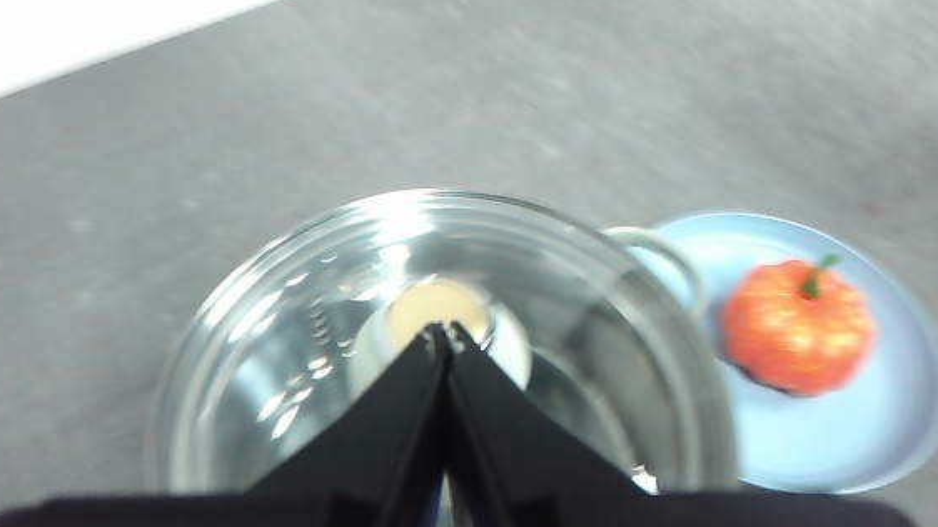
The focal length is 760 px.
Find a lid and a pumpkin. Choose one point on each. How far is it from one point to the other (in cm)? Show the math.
Lid: at (316, 327), depth ≈ 39.4 cm
Pumpkin: at (798, 324), depth ≈ 43.0 cm
Offset across the image ≈ 26.7 cm
Depth offset = 43.0 − 39.4 = 3.6 cm
Distance = √(offset across the image² + depth offset²) = √(26.7² + 3.6²) = 26.9 cm
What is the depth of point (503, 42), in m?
0.72
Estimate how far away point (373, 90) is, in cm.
67.7
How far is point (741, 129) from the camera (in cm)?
62.8
